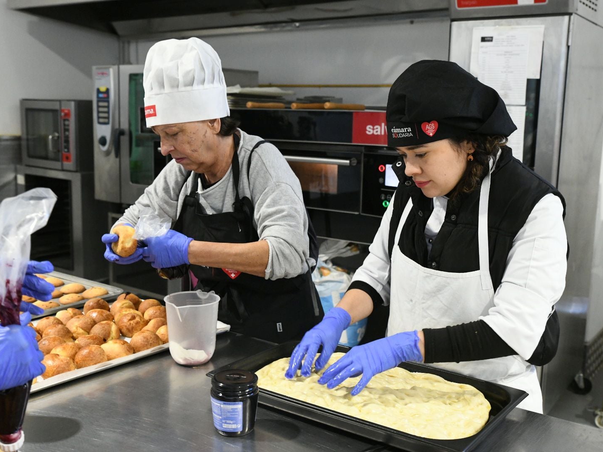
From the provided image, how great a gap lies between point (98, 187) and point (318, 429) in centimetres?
304

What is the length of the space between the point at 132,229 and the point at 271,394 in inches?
30.2

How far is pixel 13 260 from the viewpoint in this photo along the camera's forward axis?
937 mm

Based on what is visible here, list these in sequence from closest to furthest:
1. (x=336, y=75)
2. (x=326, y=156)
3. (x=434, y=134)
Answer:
(x=434, y=134)
(x=326, y=156)
(x=336, y=75)

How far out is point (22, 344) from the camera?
0.94 metres

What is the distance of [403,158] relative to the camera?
171 centimetres

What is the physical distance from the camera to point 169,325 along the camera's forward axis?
160cm

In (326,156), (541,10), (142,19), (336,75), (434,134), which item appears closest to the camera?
(434,134)

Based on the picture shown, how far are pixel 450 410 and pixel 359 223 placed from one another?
1.73m

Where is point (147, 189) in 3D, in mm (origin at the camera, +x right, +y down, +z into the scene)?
(-572, -134, 2263)

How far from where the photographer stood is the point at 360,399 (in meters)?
1.38

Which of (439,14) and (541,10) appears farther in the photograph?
(439,14)

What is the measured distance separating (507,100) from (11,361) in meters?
2.17

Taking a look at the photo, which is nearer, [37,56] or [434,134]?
[434,134]

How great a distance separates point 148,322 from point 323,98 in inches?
71.6

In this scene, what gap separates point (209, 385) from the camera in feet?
4.93

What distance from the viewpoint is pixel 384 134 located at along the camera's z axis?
2.76m

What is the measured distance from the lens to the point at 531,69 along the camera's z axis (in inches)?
96.0

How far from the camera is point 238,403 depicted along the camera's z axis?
3.97 ft

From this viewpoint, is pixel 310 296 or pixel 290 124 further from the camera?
pixel 290 124

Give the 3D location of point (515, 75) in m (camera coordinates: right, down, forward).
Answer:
(0.88, -0.62, 2.47)

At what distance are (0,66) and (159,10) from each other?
111cm

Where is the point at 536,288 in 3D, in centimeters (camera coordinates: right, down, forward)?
(56, 15, 142)
